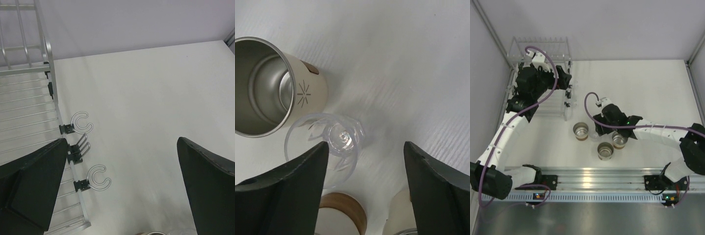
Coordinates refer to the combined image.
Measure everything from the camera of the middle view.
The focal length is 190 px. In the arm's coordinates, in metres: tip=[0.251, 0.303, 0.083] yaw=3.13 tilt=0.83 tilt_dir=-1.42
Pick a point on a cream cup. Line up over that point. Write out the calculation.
Cream cup: at (257, 85)
Spot straight below the gripper: (376, 133)
Offset right in the image ≈ -0.121 m
Offset up in the image ≈ 0.052 m
Image right, in the arm's axes = (cos(yaw), sin(yaw)) = (cos(3.13), sin(3.13)) = (-1.000, 0.012)
Image up, in the arm's axes = (-sin(yaw), cos(yaw)) = (-0.012, -1.000)
Move = offset right * image right + offset up * image up = -0.121 * (-1.000, 0.012) + 0.052 * (-0.012, -1.000) = (0.120, -0.053) m
New position = tip + move = (0.251, 0.303) + (0.120, -0.053) = (0.371, 0.250) m
Length of the move = sqrt(0.120^2 + (-0.053)^2) = 0.131 m
Lined up before the move (within 0.02 m)? 0.131 >= 0.02, so no
